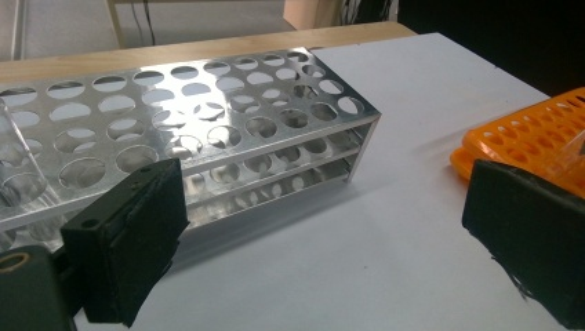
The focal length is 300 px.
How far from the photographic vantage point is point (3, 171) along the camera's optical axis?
0.133 meters

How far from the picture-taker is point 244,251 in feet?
0.663

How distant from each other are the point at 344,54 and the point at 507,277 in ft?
1.092

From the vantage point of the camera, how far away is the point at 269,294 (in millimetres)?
185

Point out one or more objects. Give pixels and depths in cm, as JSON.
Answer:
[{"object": "white table", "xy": [387, 242], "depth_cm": 22.5}, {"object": "metal rack", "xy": [207, 124], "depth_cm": 17.4}]

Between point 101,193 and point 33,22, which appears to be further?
point 33,22

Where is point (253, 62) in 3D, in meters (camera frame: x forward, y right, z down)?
(0.230, -0.030, -0.079)

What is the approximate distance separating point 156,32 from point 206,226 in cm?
191.0

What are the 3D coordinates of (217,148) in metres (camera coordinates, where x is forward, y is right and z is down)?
(0.164, -0.041, -0.009)

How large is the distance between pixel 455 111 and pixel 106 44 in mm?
1864

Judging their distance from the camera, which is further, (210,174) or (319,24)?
(319,24)

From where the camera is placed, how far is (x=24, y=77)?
12.69 inches

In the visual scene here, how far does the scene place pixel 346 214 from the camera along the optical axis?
237 mm

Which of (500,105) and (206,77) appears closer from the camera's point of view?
(206,77)

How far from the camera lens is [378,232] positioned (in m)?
0.230

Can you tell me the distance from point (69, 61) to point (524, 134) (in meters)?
0.491

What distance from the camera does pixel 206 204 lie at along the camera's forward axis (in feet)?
0.621

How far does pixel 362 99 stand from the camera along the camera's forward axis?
21.6 centimetres
